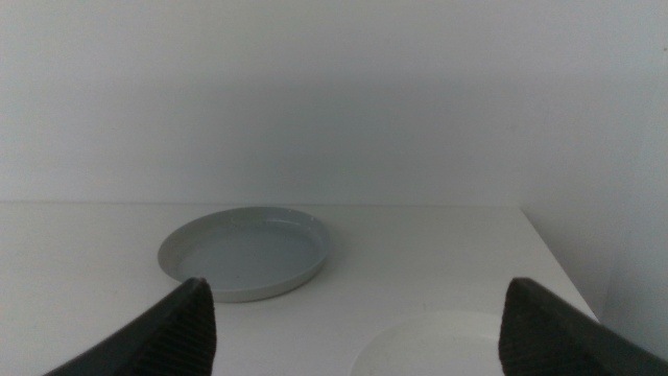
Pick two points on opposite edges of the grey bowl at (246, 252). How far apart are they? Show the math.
Actual size ~ 18.8 cm
Opposite edges: (158, 254), (329, 254)
Size in the image = 329 - 158 = 171 px
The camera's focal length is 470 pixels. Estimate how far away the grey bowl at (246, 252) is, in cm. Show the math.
Depth = focal length * actual size / size in the image = 470 * 18.8 / 171 = 51.7 cm
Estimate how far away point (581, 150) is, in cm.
61.3
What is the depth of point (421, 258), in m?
0.532
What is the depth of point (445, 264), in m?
0.518
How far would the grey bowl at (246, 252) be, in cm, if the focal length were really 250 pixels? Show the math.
Depth = focal length * actual size / size in the image = 250 * 18.8 / 171 = 27.5 cm
